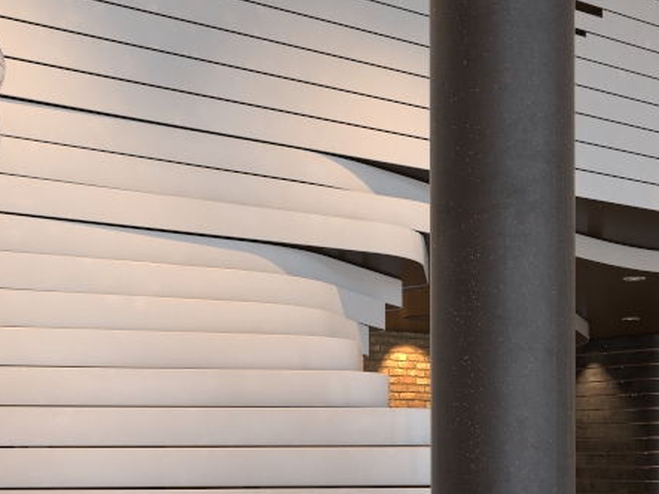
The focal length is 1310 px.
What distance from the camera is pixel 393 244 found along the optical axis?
24.6 feet

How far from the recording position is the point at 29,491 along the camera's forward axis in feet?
18.3

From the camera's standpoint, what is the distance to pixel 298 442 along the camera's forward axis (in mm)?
5856

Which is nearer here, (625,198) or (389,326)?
(625,198)

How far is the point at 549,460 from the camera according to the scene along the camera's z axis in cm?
319

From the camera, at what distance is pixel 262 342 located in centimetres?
627

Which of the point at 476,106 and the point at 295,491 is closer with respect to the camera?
the point at 476,106

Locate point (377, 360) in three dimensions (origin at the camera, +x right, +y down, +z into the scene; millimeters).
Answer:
(498, 1188, 13784)

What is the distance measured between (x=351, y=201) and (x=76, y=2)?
1.81 m

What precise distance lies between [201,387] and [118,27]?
189 cm

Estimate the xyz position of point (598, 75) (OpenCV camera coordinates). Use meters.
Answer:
(1.77, -1.11, 8.80)

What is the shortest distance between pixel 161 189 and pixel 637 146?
3665 millimetres

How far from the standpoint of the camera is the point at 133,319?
6282 mm

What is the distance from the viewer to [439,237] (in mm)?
3361

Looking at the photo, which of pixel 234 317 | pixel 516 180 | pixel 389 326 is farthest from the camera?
pixel 389 326

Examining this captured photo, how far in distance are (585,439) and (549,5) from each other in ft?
45.5

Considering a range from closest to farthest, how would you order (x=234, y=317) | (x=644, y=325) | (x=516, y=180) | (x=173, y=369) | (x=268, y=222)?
(x=516, y=180) < (x=173, y=369) < (x=234, y=317) < (x=268, y=222) < (x=644, y=325)

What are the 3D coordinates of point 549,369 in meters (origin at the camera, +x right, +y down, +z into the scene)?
(0.55, 0.30, 3.23)

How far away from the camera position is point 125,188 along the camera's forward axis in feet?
21.8

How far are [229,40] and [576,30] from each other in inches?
107

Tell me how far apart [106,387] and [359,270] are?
2.33 meters

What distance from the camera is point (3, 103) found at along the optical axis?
6.35 meters
